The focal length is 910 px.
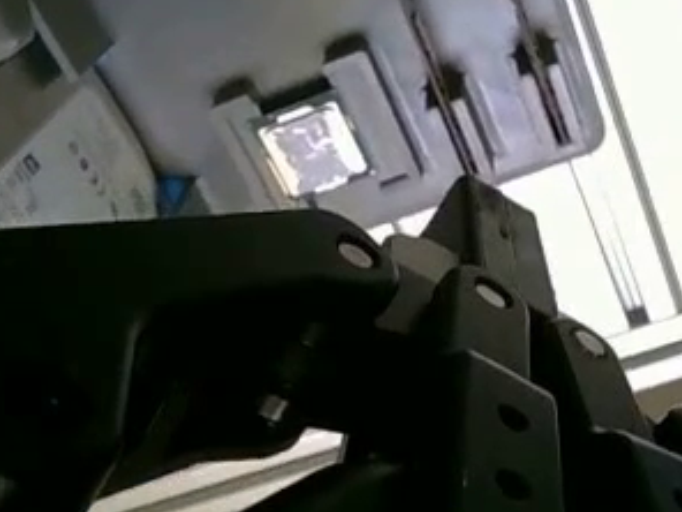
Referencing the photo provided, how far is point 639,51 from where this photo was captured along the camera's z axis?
33.4cm

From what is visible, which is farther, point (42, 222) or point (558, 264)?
point (558, 264)

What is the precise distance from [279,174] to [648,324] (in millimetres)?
177

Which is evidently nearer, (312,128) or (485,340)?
(485,340)

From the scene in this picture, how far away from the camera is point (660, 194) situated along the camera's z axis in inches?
14.33

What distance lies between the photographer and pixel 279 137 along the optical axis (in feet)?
1.140

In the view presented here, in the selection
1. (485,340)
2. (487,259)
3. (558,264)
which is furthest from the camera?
(558,264)

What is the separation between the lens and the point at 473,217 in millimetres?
148

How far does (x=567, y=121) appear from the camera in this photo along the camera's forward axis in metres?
0.333

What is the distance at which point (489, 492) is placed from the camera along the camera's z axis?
0.080 metres

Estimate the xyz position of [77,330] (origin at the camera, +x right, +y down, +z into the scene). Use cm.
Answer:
(-2.4, 0.7, 8.8)

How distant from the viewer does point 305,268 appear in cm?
10.9

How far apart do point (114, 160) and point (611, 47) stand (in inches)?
7.41

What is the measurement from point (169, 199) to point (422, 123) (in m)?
0.104

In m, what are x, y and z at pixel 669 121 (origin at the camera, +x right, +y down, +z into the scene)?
(0.129, -0.053, 0.347)

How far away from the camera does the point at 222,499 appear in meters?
0.478

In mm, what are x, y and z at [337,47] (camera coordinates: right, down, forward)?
(-1, -76, 337)

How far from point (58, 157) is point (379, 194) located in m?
0.120

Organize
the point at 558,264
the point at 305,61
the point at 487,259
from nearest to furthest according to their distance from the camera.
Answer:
1. the point at 487,259
2. the point at 305,61
3. the point at 558,264

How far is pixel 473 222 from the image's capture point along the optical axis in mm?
148

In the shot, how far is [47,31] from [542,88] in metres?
0.168

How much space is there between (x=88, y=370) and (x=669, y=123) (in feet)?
1.016

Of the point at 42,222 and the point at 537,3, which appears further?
the point at 537,3
